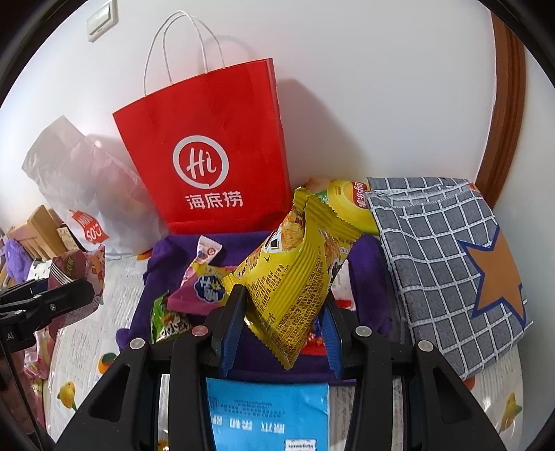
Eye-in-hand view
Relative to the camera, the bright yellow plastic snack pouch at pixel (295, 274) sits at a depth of 0.086 meters.
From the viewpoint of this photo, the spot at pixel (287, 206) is 0.316 meters away.
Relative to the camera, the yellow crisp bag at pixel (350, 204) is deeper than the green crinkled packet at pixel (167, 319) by 0.111 meters.
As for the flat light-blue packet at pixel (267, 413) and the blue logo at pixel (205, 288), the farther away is the blue logo.
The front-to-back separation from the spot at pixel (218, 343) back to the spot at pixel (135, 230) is 0.258 meters.
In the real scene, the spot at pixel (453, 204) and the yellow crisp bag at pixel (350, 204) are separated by 0.194 meters, point to point.
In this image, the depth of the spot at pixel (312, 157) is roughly 0.369 meters.
